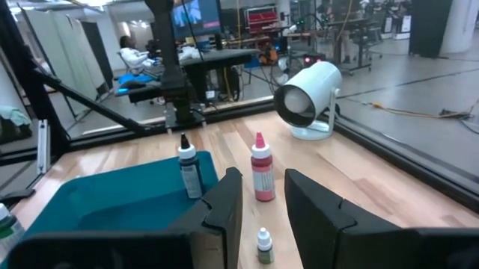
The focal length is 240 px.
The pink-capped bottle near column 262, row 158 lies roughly 263 millimeters from the fingertips.
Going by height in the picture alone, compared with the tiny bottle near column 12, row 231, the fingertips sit higher.
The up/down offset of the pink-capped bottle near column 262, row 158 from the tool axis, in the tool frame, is 106 millimeters down.
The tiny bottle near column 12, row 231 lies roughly 391 millimeters from the fingertips.
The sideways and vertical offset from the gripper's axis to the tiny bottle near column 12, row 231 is 313 millimeters left and 174 millimeters down.
